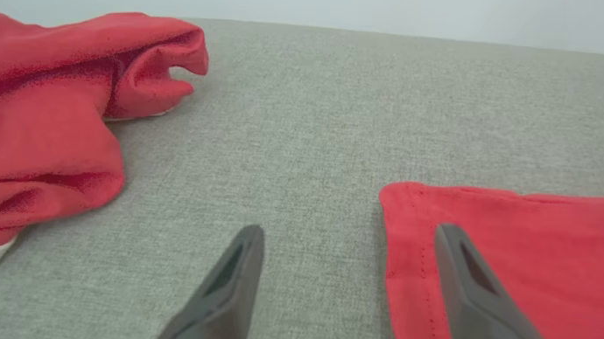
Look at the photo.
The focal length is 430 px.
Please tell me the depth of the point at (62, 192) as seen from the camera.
6.6 inches
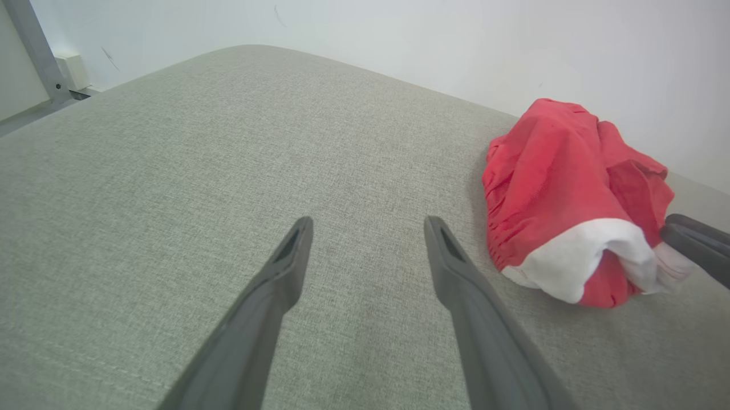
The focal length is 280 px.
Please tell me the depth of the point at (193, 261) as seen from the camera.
6.3 inches
